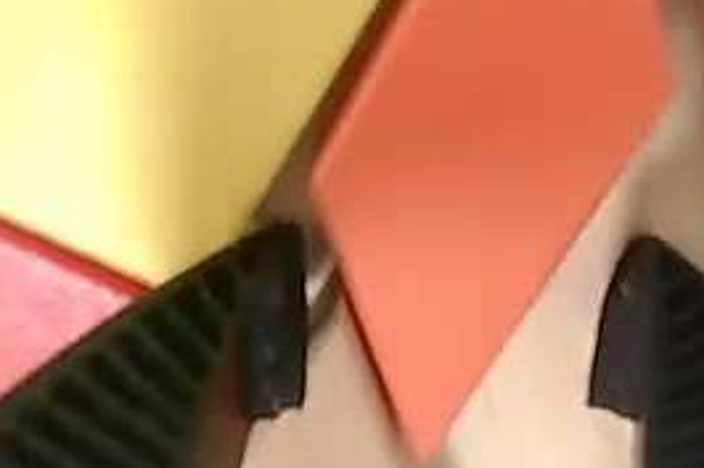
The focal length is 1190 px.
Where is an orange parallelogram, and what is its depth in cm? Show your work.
Location: (501, 152)
Edges: (393, 18), (634, 157)
Apparent size = √((634 − 393)² + (157 − 18)²) = 278 px
True size ≈ 2.7 cm
Distance = focal length × true size ÷ apparent size = 1190 × 2.7 ÷ 278 = 11.6 cm
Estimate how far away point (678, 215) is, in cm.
12.1
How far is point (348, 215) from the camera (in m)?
0.115
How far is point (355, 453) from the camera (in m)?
0.127
